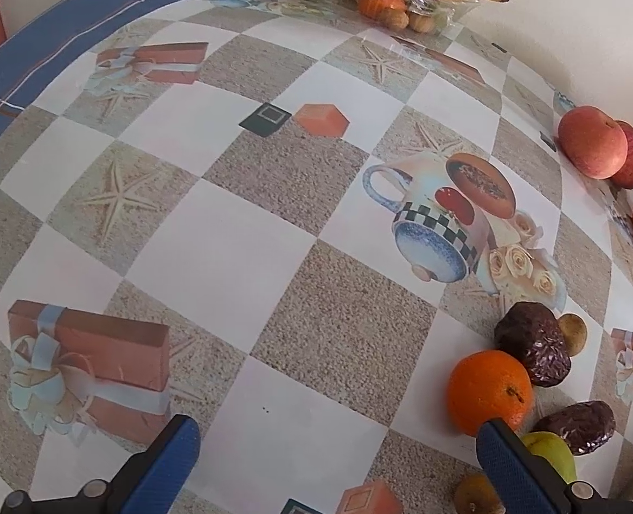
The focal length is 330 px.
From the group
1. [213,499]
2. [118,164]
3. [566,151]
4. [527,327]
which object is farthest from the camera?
[566,151]

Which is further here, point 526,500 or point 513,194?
point 513,194

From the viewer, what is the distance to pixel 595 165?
0.213 metres

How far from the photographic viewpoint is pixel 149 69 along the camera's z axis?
0.183 metres

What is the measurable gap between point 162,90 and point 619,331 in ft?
1.175

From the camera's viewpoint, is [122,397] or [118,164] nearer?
[122,397]

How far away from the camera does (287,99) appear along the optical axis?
0.185 meters

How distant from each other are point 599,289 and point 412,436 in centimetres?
18.4

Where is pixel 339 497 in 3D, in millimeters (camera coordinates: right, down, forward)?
(8, 95, 107)

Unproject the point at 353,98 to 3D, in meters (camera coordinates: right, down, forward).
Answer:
(0.022, -0.102, 0.195)

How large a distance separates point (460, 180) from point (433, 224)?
42mm

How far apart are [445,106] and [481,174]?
0.202ft

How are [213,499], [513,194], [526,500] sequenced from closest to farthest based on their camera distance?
1. [526,500]
2. [213,499]
3. [513,194]

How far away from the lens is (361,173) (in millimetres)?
172

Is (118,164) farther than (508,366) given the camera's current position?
Yes

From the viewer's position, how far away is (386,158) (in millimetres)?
179

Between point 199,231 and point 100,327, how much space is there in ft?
0.201

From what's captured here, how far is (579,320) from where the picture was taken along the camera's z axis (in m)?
0.143

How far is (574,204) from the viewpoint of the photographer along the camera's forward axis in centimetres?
20.3

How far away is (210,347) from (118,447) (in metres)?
0.059

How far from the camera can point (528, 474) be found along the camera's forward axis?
6.0 centimetres

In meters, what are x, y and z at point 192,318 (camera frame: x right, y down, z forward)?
(-0.051, 0.024, 0.128)

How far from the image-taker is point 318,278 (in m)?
0.145
